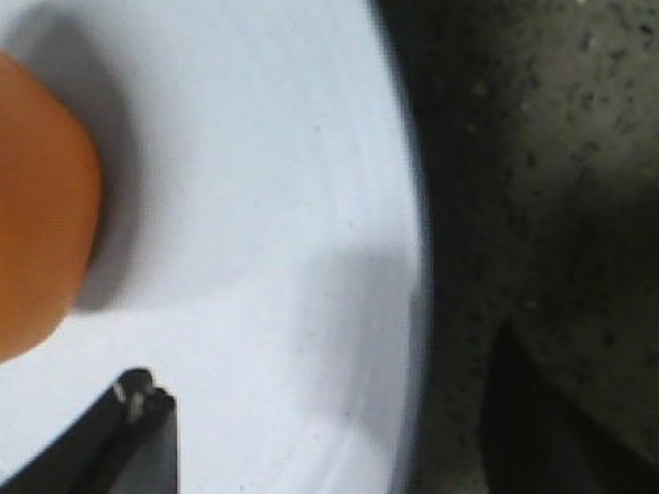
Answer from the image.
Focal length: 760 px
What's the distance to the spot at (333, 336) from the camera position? 15.3 cm
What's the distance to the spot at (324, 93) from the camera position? 14.2 cm
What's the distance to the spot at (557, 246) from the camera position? 13.5 cm
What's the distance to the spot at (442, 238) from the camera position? 14.6 cm
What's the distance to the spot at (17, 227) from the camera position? 15.2 cm
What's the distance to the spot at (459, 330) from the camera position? 14.7 cm
